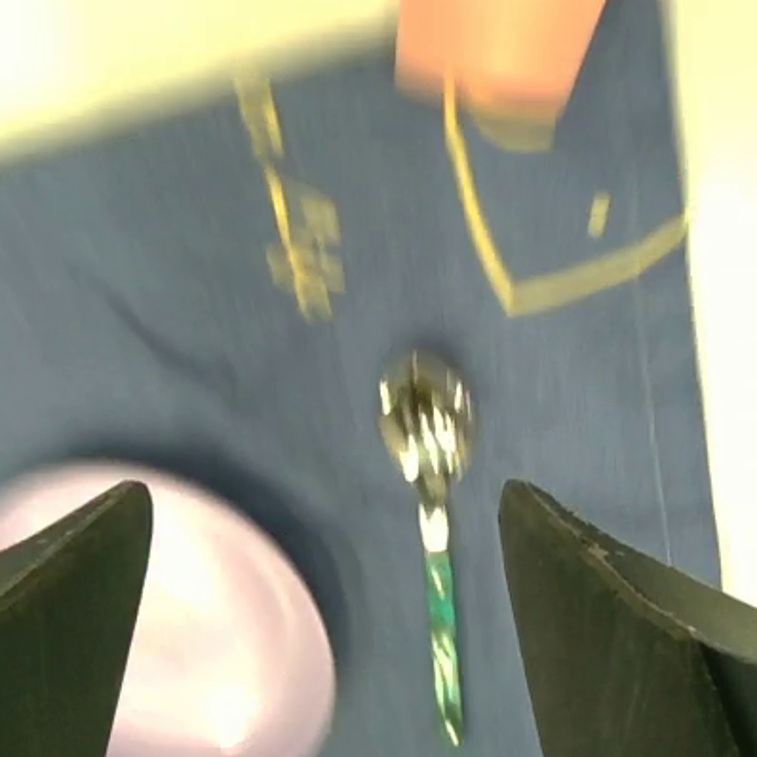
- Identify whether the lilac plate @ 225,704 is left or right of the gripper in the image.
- Left.
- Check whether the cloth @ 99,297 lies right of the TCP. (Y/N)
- N.
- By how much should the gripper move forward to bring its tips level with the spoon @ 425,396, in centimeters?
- 12.7 cm.
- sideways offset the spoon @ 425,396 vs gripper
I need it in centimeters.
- 4.0 cm right.
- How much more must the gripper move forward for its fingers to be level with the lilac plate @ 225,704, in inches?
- 1.9 in.
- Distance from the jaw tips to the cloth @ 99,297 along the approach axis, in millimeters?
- 175 mm.
